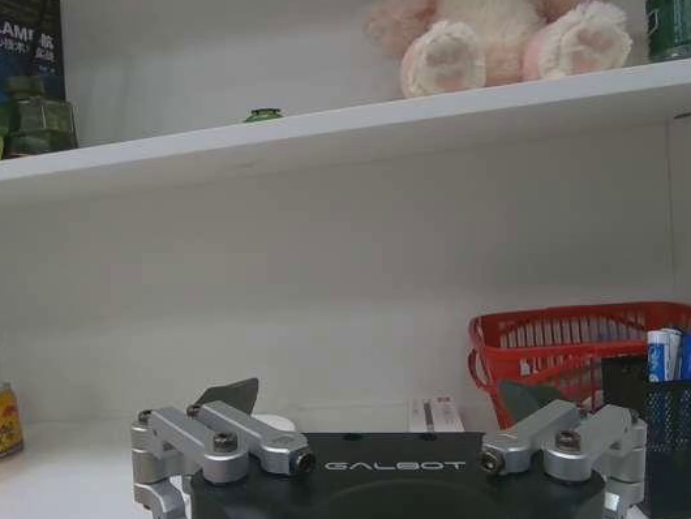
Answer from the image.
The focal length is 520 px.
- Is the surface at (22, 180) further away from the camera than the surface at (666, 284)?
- no
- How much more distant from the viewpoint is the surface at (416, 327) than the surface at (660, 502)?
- around 291 mm
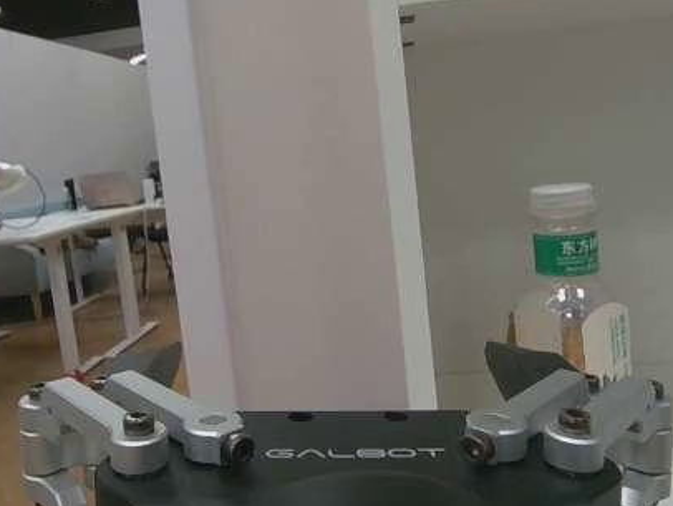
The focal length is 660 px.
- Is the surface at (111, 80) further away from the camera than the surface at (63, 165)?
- yes
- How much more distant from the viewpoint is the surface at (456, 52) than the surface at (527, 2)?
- around 182 mm
